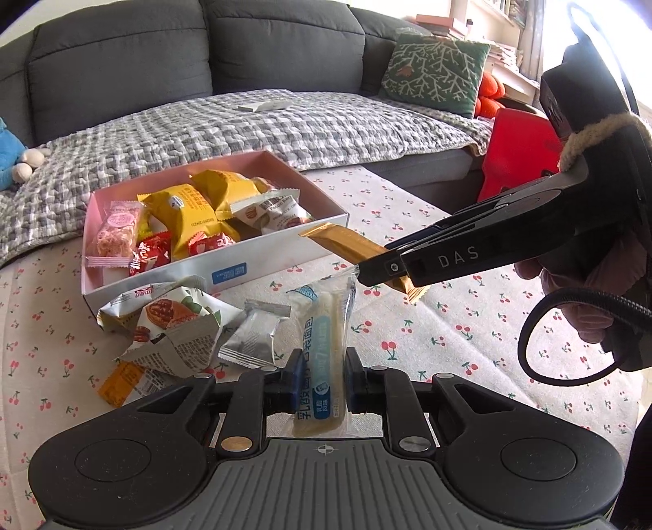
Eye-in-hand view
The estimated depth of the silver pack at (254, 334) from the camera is 8.1 in.
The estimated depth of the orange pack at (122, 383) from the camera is 6.8 in.
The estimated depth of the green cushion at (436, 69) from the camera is 33.7 in.
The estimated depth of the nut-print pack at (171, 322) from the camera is 6.7 in.
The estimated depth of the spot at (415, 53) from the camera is 35.0 in.
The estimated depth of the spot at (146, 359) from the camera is 6.4 in.
